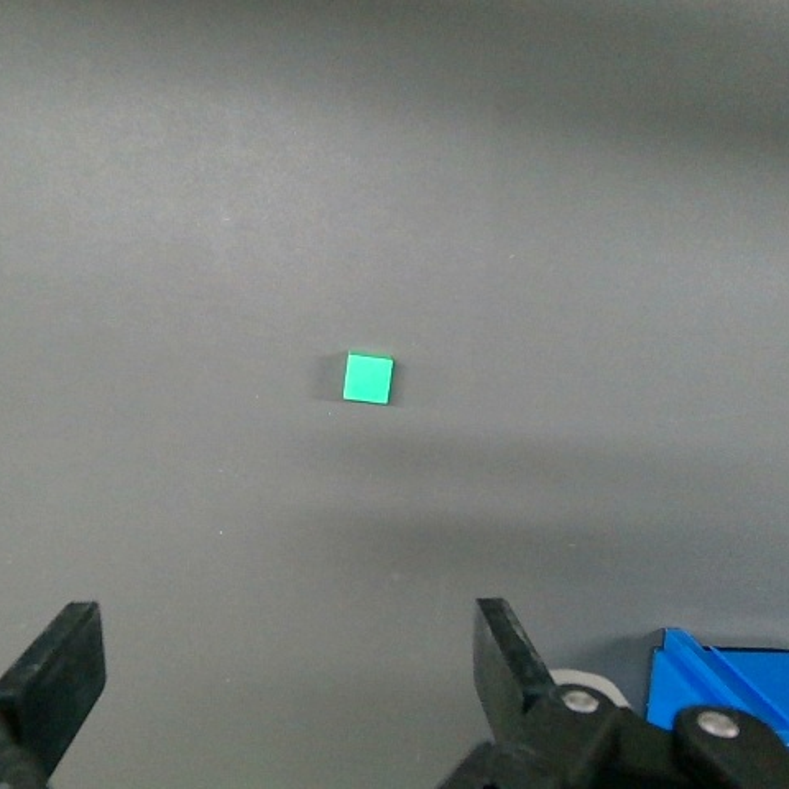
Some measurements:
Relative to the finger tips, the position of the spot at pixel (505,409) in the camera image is higher.
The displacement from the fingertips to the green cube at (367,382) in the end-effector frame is 0.04 meters right, 0.05 meters up and 0.36 meters forward.
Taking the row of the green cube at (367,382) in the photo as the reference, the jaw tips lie below it.
